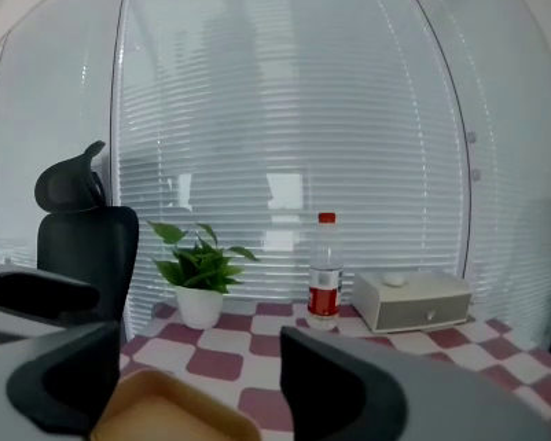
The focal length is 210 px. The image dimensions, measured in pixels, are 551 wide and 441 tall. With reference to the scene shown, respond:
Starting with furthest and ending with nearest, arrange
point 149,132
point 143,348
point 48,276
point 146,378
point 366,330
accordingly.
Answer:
point 149,132 → point 366,330 → point 143,348 → point 146,378 → point 48,276

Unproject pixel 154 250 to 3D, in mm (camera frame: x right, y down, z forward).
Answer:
(-352, 91, 535)

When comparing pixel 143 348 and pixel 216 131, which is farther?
pixel 216 131

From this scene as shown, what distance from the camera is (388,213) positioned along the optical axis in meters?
0.565

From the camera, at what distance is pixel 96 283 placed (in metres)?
0.318

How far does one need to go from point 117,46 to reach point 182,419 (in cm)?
100.4

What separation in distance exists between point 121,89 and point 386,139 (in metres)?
0.803

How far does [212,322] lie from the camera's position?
37.3 cm

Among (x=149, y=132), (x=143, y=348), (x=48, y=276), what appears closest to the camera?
(x=48, y=276)

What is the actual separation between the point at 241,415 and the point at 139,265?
1.802ft

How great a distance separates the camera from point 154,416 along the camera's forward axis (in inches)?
5.97

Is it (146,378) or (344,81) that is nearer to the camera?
(146,378)

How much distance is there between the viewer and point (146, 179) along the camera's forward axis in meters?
0.520

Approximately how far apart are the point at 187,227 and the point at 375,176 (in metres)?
0.525

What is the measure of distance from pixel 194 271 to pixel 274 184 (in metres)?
0.301

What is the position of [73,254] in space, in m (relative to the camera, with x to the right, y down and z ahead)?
(-0.492, 0.087, 0.349)

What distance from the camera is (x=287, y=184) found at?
0.547 meters

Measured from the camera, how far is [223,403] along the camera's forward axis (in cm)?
16.2

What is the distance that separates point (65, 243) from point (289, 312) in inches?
24.29

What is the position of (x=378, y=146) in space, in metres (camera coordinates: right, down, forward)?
(0.280, -0.191, 0.552)

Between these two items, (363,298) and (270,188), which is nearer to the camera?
(363,298)

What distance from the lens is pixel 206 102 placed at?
514 mm

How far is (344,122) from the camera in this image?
0.543 metres
